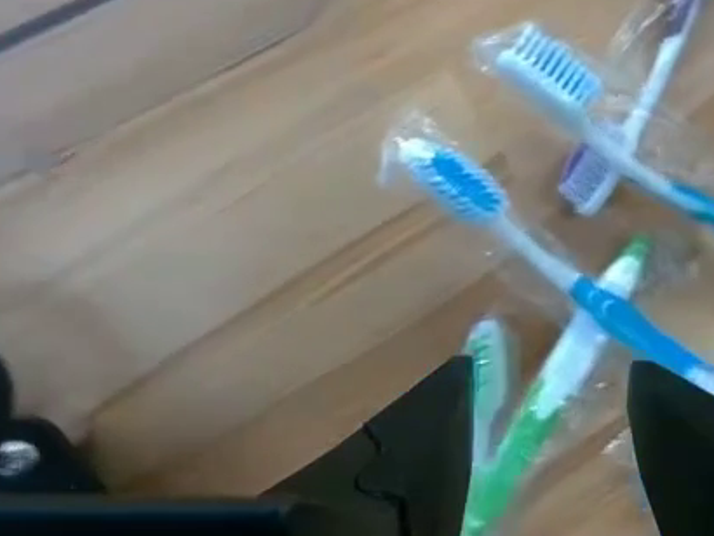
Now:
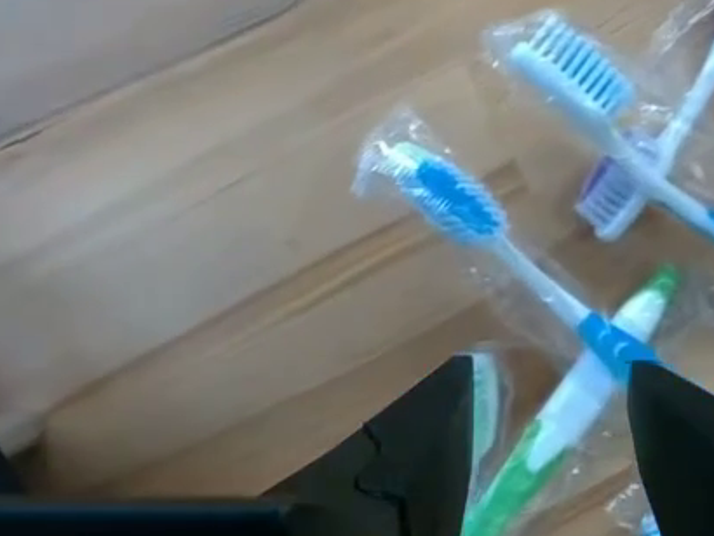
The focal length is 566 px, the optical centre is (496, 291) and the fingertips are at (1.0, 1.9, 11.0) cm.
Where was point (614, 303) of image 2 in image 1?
[599, 267]
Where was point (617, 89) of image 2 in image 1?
[588, 84]
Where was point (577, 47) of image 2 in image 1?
[552, 51]
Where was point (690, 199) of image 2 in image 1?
[655, 174]
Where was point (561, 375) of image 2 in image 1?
[559, 332]
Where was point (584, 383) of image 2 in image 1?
[579, 338]
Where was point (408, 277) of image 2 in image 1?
[423, 257]
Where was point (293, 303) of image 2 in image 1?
[320, 289]
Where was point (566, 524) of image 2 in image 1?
[570, 473]
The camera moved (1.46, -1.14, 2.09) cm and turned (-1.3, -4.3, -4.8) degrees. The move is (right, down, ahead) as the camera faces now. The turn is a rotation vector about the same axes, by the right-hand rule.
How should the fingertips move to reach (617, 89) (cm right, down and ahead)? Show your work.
Same point in image 1: (588, 84)
Lens distortion: small
With the camera's turn undone = (588, 84) rotated by (1.3, 4.3, 4.8) degrees = (651, 76)
Disparity in x = 651 - 617 = 34 px
Pixels from centre = 651 - 496 = 155 px
Depth = (focal length * move right - pixels from centre * move ahead) / disparity = (566 * 1.46 - 155 * 2.09) / 34 = (826.36 - 323.95) / 34 = 502.41 / 34 = 14.8 cm
Right of the camera = (x - centre x) * depth / focal length = (617 - 496) * 14.8 / 566 = 3.2 cm
Down from the camera = (y - centre y) * depth / focal length = (89 - 291) * 14.8 / 566 = -5.3 cm
From the fingertips = (right, down, depth) - fingertips = (3.2, -5.3, 14.8) - (1.0, 1.9, 11.0) = (2.2, -7.2, 3.8) cm
Would closing now pinch that exact spot? no
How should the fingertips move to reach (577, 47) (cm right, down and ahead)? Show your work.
Same point in image 1: (552, 51)
Lens distortion: small
With the camera's turn undone = (552, 51) rotated by (1.3, 4.3, 4.8) degrees = (617, 40)
Disparity in x = 617 - 577 = 40 px
Pixels from centre = 617 - 496 = 121 px
Depth = (focal length * move right - pixels from centre * move ahead) / disparity = (566 * 1.46 - 121 * 2.09) / 40 = (826.36 - 252.89) / 40 = 573.47 / 40 = 14.3 cm
Right of the camera = (x - centre x) * depth / focal length = (577 - 496) * 14.3 / 566 = 2.0 cm
Down from the camera = (y - centre y) * depth / focal length = (47 - 291) * 14.3 / 566 = -6.2 cm
From the fingertips = (right, down, depth) - fingertips = (2.0, -6.2, 14.3) - (1.0, 1.9, 11.0) = (1.0, -8.1, 3.3) cm
Would closing now pinch that exact spot? no
